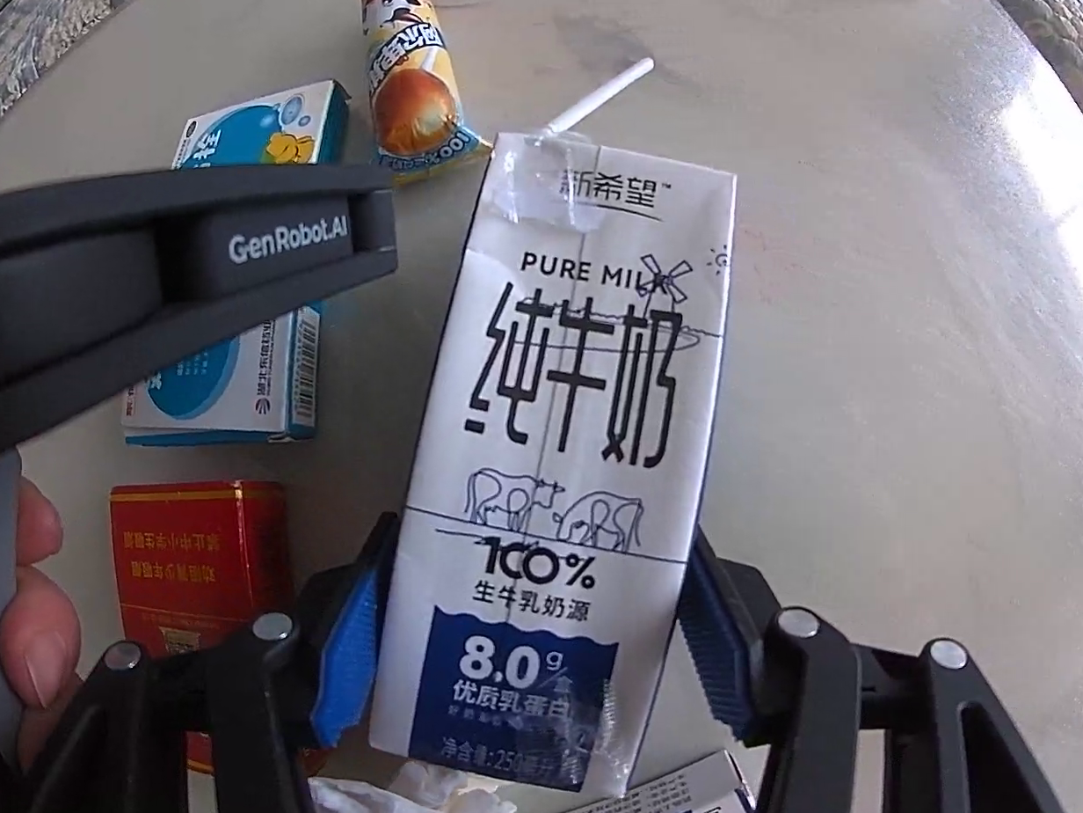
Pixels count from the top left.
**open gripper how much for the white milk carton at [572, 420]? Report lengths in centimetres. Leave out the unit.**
5.1

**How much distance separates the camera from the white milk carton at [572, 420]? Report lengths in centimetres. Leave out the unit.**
9.3

